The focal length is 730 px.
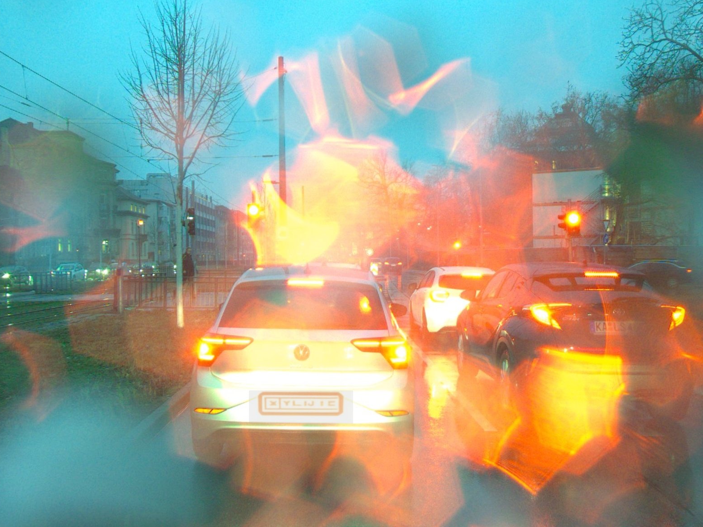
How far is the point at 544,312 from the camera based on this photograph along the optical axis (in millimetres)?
6792

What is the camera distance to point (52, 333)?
14.5 meters

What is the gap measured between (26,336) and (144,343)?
329 cm

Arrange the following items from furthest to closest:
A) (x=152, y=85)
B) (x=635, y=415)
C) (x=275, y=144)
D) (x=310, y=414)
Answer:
(x=275, y=144) → (x=152, y=85) → (x=635, y=415) → (x=310, y=414)

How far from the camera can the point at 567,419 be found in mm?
6669

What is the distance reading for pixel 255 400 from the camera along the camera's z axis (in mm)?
5075

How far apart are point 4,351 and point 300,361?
26.4 ft

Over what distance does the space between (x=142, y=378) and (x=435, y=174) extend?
7192 millimetres

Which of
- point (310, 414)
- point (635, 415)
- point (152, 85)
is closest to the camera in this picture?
point (310, 414)

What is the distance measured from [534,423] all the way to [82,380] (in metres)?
5.11

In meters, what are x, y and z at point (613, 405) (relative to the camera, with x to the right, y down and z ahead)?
(2.37, 1.23, 6.59)

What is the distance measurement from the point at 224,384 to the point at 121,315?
1470 centimetres

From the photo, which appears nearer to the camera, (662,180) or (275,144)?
(662,180)

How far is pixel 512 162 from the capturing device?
7936 centimetres

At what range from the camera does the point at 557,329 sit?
678cm

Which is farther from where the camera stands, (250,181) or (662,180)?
(250,181)

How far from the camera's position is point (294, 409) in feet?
16.5

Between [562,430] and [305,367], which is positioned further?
[562,430]

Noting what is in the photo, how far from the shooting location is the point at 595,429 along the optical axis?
21.5 ft

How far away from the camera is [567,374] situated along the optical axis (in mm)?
6679

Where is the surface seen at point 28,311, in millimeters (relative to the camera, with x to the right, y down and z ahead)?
(-9913, 1403, 22412)

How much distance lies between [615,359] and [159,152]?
33.4 ft

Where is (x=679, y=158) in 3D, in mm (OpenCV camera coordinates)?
(6554, -1997, 14527)
